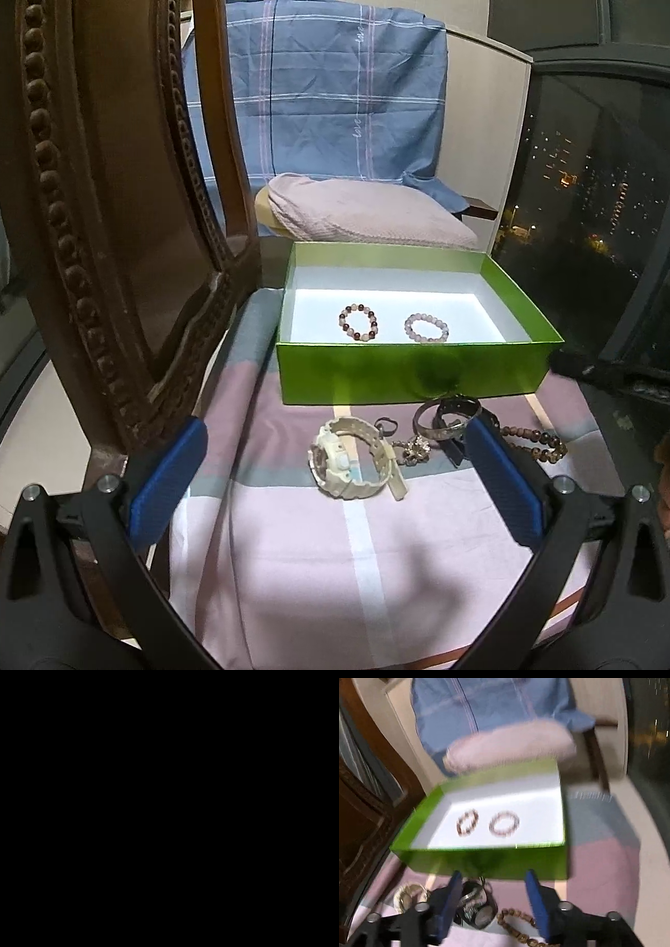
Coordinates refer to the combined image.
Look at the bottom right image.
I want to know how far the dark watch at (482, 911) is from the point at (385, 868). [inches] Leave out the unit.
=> 8.8
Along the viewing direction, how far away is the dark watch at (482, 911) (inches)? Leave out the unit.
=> 6.5
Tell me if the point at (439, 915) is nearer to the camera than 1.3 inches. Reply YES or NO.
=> NO
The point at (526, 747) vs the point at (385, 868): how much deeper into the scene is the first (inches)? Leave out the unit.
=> 4.5
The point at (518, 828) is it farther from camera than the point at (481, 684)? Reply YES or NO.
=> NO
